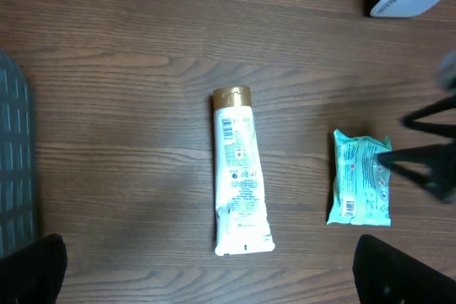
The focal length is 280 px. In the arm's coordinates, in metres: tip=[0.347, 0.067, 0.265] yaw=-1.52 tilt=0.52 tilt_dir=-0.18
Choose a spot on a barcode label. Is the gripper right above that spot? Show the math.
Barcode label: at (227, 123)
Spot straight below the gripper: (177, 187)
Offset right in the picture ≈ 0.057 m
Offset up in the picture ≈ 0.081 m
Picture right, in the arm's axes = (cos(yaw), sin(yaw)) = (cos(-1.52), sin(-1.52)) = (0.051, -0.999)
Picture up, in the arm's axes = (-sin(yaw), cos(yaw)) = (0.999, 0.051)
Move = offset right × picture right + offset up × picture up = 0.057 × (0.051, -0.999) + 0.081 × (0.999, 0.051) = (0.084, -0.053) m
Goal = tip + move = (0.347, 0.067) + (0.084, -0.053) = (0.431, 0.014) m
Length of the move = √(0.084² + (-0.053)²) = 0.099 m
Lined up (within 0.02 m)? 0.099 ≥ 0.02, so no
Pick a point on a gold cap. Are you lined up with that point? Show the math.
Gold cap: at (233, 96)
Spot straight below the gripper: (177, 187)
Offset right in the picture ≈ 0.064 m
Offset up in the picture ≈ 0.114 m
Picture right, in the arm's axes = (cos(yaw), sin(yaw)) = (cos(-1.52), sin(-1.52)) = (0.051, -0.999)
Picture up, in the arm's axes = (-sin(yaw), cos(yaw)) = (0.999, 0.051)
Move = offset right × picture right + offset up × picture up = 0.064 × (0.051, -0.999) + 0.114 × (0.999, 0.051) = (0.117, -0.058) m
Goal = tip + move = (0.347, 0.067) + (0.117, -0.058) = (0.464, 0.009) m
Length of the move = √(0.117² + (-0.058)²) = 0.131 m
Lined up (within 0.02 m)? 0.131 ≥ 0.02, so no
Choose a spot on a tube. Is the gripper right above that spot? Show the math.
Tube: at (244, 235)
Spot straight below the gripper: (177, 187)
Offset right in the picture ≈ 0.083 m
Offset up in the picture ≈ -0.055 m
Picture right, in the arm's axes = (cos(yaw), sin(yaw)) = (cos(-1.52), sin(-1.52)) = (0.051, -0.999)
Picture up, in the arm's axes = (-sin(yaw), cos(yaw)) = (0.999, 0.051)
Move = offset right × picture right + offset up × picture up = 0.083 × (0.051, -0.999) + (-0.055) × (0.999, 0.051) = (-0.051, -0.086) m
Goal = tip + move = (0.347, 0.067) + (-0.051, -0.086) = (0.296, -0.019) m
Length of the move = √((-0.051)² + (-0.086)²) = 0.100 m
Lined up (within 0.02 m)? 0.100 ≥ 0.02, so no
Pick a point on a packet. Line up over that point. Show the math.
Packet: at (362, 176)
Spot straight below the gripper: (177, 187)
Offset right in the picture ≈ 0.249 m
Offset up in the picture ≈ 0.017 m
Picture right, in the arm's axes = (cos(yaw), sin(yaw)) = (cos(-1.52), sin(-1.52)) = (0.051, -0.999)
Picture up, in the arm's axes = (-sin(yaw), cos(yaw)) = (0.999, 0.051)
Move = offset right × picture right + offset up × picture up = 0.249 × (0.051, -0.999) + 0.017 × (0.999, 0.051) = (0.030, -0.248) m
Goal = tip + move = (0.347, 0.067) + (0.030, -0.248) = (0.377, -0.181) m
Length of the move = √(0.030² + (-0.248)²) = 0.250 m
Lined up to begin with (within 0.02 m)? 0.250 ≥ 0.02, so no
